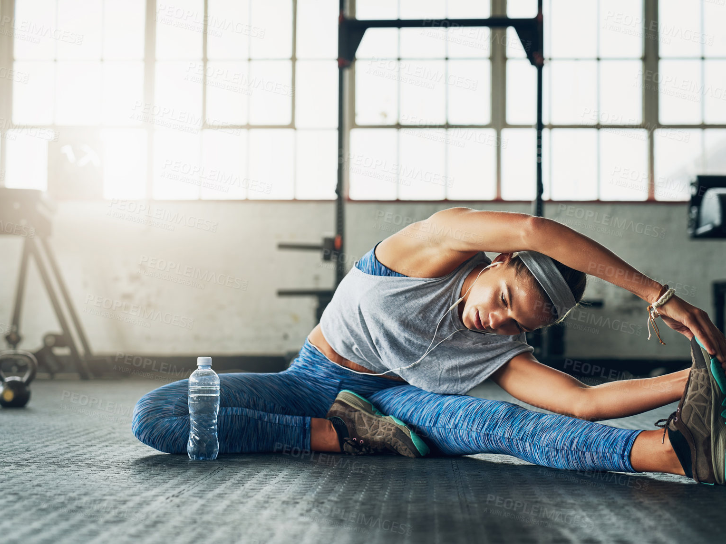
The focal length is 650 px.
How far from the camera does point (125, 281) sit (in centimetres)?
481

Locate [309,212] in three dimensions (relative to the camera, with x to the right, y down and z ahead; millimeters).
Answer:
(-397, -445, 4898)

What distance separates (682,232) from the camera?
15.5 feet

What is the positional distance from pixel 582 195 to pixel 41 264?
3.81 m

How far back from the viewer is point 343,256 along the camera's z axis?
3427 mm

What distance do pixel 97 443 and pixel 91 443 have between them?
0.03m

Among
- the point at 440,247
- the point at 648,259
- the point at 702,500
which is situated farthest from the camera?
the point at 648,259

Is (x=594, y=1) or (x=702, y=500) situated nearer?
(x=702, y=500)

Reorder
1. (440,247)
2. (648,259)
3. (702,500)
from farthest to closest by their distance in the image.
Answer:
(648,259) → (440,247) → (702,500)

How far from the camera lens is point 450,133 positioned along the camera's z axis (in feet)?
16.2

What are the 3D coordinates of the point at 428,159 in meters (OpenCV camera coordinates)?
(0.50, -0.85, 4.92)

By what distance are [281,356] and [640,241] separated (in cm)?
275

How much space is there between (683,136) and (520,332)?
416cm

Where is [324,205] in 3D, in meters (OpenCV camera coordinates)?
(-0.29, -0.49, 4.90)

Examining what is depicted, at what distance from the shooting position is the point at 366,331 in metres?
1.59

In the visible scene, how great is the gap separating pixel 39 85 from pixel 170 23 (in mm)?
1120

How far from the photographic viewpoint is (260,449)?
1593 millimetres

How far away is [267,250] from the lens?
16.0ft

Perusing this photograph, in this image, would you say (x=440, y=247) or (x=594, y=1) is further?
(x=594, y=1)

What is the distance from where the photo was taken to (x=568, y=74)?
4981 mm

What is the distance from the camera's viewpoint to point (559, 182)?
16.1 feet

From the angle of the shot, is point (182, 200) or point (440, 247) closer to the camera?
point (440, 247)

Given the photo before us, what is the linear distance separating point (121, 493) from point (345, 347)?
647 mm
